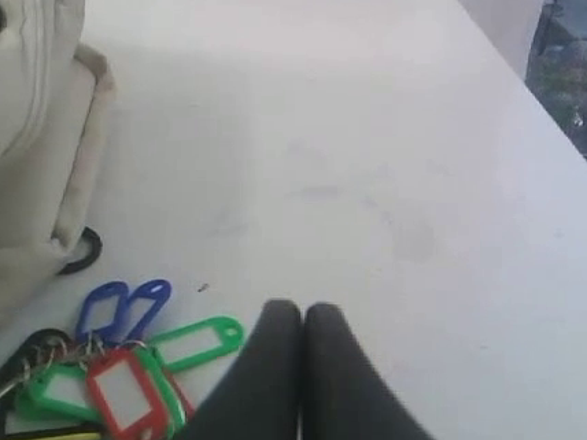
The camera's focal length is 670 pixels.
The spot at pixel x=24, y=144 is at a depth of 27.3 centimetres.
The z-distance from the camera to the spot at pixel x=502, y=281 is 37.5 centimetres.
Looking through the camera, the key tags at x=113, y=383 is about 29.2 centimetres away.
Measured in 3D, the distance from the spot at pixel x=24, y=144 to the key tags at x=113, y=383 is 10.6 centimetres.
